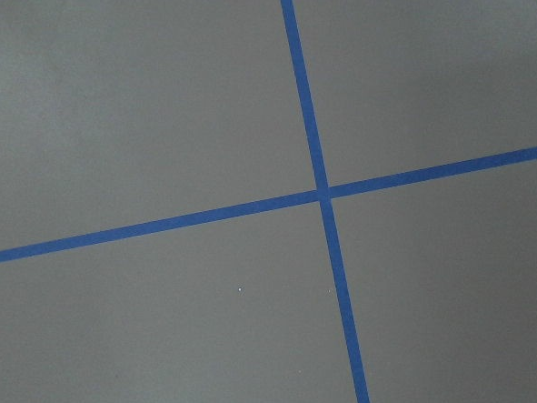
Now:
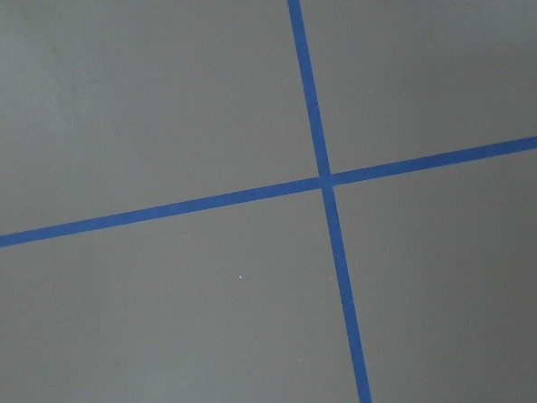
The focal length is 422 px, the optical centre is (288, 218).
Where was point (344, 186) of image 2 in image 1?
[342, 199]
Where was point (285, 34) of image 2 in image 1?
[282, 50]
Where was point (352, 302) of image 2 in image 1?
[350, 314]
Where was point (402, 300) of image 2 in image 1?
[401, 312]
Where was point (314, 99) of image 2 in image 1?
[311, 113]
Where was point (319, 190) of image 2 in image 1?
[317, 203]
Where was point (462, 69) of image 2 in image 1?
[457, 83]
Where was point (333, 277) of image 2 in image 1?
[331, 289]
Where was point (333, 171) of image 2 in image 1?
[330, 184]
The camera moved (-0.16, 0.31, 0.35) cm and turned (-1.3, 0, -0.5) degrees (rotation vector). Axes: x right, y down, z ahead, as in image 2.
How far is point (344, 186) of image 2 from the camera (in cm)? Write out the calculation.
In image 1: (342, 199)
Lens distortion: small
Corrected for the turn = (342, 199) rotated by (1.3, 0, 0.5) degrees = (342, 190)
Disparity in y = 190 - 186 = 4 px, too small to triangulate
Estimated depth: about 36.1 cm
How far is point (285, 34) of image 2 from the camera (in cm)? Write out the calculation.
In image 1: (282, 50)
Lens distortion: small
Corrected for the turn = (282, 50) rotated by (1.3, 0, 0.5) degrees = (283, 39)
Disparity in y = 39 - 34 = 5 px, too small to triangulate
Estimated depth: about 36.1 cm
